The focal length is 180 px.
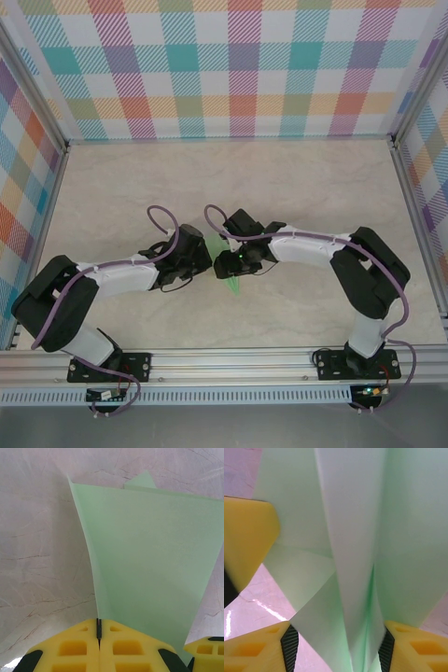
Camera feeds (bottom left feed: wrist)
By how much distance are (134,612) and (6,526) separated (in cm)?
10.4

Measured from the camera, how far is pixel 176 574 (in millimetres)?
168

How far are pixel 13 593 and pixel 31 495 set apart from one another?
0.173ft

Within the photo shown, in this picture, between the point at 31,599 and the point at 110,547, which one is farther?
the point at 110,547

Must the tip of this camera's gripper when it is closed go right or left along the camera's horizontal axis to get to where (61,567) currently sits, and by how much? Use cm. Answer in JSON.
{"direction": "left", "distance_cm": 2.4}

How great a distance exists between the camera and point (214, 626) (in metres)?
0.209

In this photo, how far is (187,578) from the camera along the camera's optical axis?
0.178 metres

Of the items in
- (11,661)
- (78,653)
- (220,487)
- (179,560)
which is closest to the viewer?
(78,653)

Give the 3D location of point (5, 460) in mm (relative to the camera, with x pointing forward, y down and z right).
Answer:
(87, -50, -53)

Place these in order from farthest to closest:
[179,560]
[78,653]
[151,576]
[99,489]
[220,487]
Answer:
[220,487] → [179,560] → [151,576] → [99,489] → [78,653]

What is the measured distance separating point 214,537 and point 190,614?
8.5cm

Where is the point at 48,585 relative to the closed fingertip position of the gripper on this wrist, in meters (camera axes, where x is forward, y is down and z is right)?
(0.010, -0.021, -0.030)

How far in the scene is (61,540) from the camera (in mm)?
105

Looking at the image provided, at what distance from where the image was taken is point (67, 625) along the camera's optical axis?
0.109 m

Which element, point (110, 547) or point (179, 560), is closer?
point (110, 547)

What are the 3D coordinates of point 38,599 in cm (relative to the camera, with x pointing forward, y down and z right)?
(9.9, 2.2, -4.1)

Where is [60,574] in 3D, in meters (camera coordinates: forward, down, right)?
(0.106, 0.009, -0.030)

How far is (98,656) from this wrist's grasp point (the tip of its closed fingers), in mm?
34

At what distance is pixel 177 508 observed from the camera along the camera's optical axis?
0.534 ft

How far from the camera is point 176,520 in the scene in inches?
6.37

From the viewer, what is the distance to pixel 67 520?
4.21 inches

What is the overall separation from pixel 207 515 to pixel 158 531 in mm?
75

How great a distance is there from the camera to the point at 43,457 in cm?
9.8

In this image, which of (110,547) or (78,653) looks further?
(110,547)

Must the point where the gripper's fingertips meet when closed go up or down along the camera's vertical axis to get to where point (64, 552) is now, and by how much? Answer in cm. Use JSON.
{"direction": "up", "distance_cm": 4.0}

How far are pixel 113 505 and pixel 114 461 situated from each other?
0.099 ft
